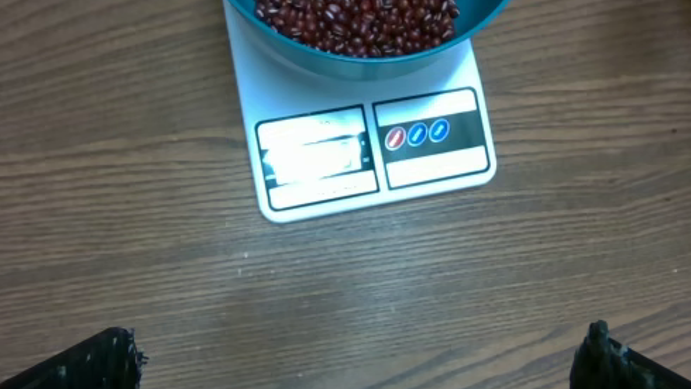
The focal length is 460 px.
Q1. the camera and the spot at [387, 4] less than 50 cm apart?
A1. Yep

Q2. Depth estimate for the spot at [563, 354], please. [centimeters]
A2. 28.9 cm

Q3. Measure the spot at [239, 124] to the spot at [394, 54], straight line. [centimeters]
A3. 11.3 cm

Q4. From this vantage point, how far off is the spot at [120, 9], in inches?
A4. 12.3 in

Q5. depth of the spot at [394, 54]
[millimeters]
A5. 255 mm

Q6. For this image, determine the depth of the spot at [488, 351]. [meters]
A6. 0.287 m

